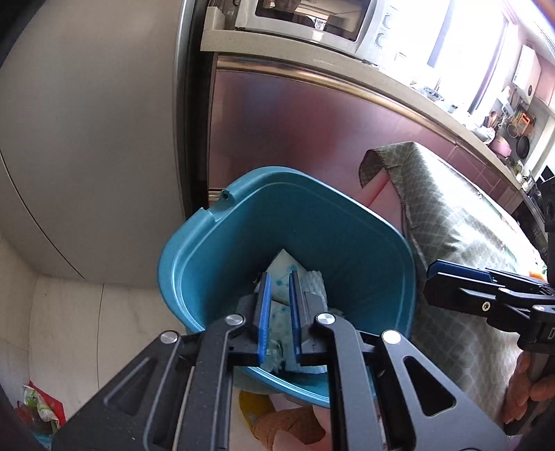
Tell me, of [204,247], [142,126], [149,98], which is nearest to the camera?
[204,247]

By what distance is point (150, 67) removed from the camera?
0.608 feet

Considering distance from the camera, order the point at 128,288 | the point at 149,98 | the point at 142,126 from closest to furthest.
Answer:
1. the point at 149,98
2. the point at 142,126
3. the point at 128,288

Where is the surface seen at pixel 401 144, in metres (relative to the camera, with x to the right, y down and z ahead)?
(0.212, -0.139, 0.310)

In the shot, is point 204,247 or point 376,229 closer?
point 204,247

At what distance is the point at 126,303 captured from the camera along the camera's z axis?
0.625m

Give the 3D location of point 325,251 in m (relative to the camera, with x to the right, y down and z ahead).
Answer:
(0.059, 0.035, 0.271)

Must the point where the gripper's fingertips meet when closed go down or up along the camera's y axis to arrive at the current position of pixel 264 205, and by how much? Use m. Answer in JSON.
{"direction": "up", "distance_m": 0.055}

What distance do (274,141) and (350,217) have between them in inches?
10.94

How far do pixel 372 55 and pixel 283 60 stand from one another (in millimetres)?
367

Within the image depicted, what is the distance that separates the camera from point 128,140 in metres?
0.258

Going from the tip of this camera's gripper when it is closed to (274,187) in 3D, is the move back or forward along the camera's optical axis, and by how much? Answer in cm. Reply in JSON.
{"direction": "forward", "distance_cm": 9.3}

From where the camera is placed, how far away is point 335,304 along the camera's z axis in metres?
0.300

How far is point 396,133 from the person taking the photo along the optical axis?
1.445 ft

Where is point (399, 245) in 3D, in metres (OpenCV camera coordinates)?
(0.127, 0.022, 0.202)

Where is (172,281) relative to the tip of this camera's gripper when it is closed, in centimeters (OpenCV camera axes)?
(-7.0, 0.3, -0.5)

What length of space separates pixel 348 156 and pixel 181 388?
532mm

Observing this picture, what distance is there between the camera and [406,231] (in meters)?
0.222

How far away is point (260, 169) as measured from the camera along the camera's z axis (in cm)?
21.8

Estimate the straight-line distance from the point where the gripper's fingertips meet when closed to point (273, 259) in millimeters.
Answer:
169

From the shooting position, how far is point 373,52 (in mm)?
428

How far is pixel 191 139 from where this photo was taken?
396mm

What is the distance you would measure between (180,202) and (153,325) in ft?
1.742

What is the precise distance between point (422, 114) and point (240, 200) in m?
0.521

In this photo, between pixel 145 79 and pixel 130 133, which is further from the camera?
pixel 130 133

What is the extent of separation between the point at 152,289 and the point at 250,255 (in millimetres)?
626
